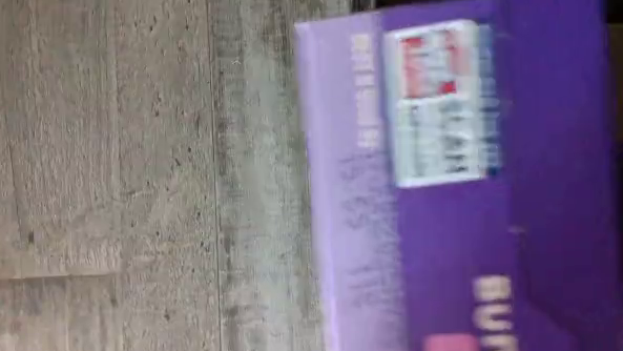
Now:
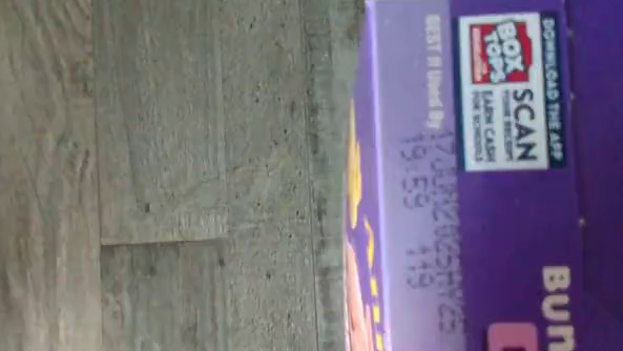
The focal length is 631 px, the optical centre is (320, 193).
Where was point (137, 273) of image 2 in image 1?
[19, 312]
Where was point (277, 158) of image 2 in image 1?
[180, 180]
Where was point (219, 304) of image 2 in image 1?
[110, 349]
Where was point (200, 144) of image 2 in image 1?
[91, 164]
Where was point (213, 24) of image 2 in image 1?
[108, 27]
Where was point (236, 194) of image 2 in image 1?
[132, 223]
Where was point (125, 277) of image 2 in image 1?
[6, 317]
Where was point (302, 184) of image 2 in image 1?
[207, 210]
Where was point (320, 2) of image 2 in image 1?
[231, 0]
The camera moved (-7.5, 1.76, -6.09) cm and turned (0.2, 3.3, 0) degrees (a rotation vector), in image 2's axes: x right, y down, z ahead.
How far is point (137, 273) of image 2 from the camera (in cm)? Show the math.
Match in image 1: (19, 312)
Lens distortion: small
Without the rotation = (19, 312) rotated by (-0.2, -3.3, 0) degrees = (-27, 318)
Disparity in x = -27 - 137 = -164 px
Pixels from centre = -27 - 320 = -347 px
Depth = (focal length · move right - pixels from centre · move ahead) / disparity = (631 · (-7.5) - (-347) · (-6.09)) / (-164) = (-4732.5 - 2113.23) / (-164) = -6845.73 / (-164) = 41.7 cm
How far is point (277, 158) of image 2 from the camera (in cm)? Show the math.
Match in image 1: (180, 180)
Lens distortion: small
Without the rotation = (180, 180) rotated by (-0.2, -3.3, 0) degrees = (141, 182)
Disparity in x = 141 - 277 = -136 px
Pixels from centre = 141 - 320 = -179 px
Depth = (focal length · move right - pixels from centre · move ahead) / disparity = (631 · (-7.5) - (-179) · (-6.09)) / (-136) = (-4732.5 - 1090.11) / (-136) = -5822.61 / (-136) = 42.8 cm
